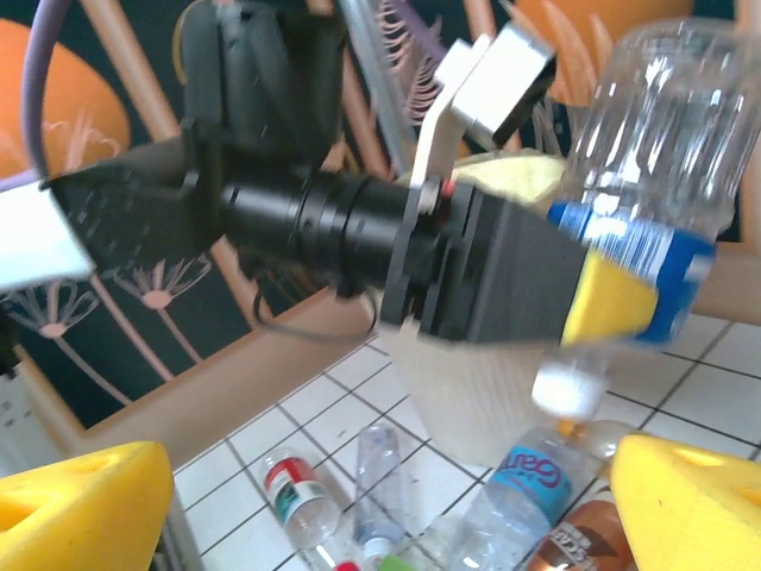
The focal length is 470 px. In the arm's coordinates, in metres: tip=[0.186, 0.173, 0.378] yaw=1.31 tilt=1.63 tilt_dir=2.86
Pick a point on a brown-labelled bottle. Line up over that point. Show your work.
Brown-labelled bottle: pixel (587, 541)
Where the gripper would land: below the picture
Error right in the picture ≈ 0.071 m
Error up in the picture ≈ 0.200 m
Picture right, in the arm's axes = (cos(yaw), sin(yaw)) = (cos(1.31), sin(1.31)) = (0.258, 0.966)
Picture up, in the arm's axes = (-sin(yaw), cos(yaw)) = (-0.966, 0.258)
Move = error right × picture right + error up × picture up = 0.071 × (0.258, 0.966) + 0.200 × (-0.966, 0.258) = (-0.175, 0.120) m
Goal = tip + move = (0.186, 0.173) + (-0.175, 0.120) = (0.011, 0.293) m
Distance to move = √((-0.175)² + 0.120²) = 0.212 m
Already lined up (within 0.02 m)? 0.212 ≥ 0.02, so no
